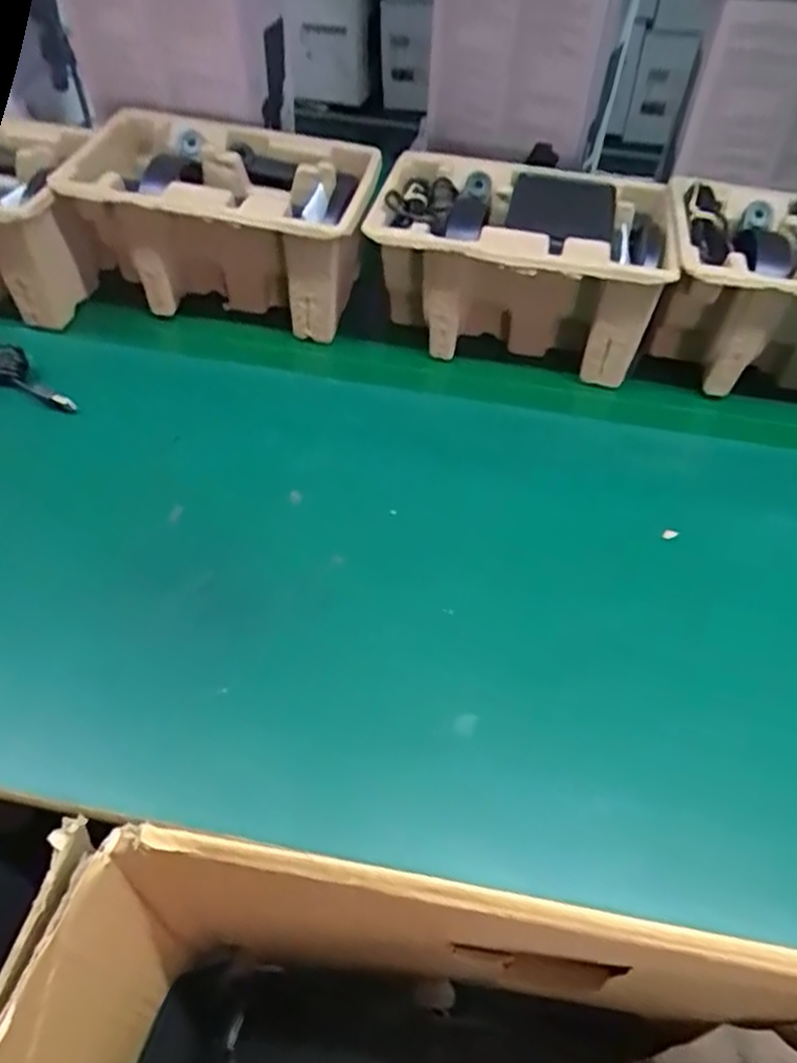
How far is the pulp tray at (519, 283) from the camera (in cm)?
59.6
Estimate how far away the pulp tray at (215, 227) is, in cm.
61.9
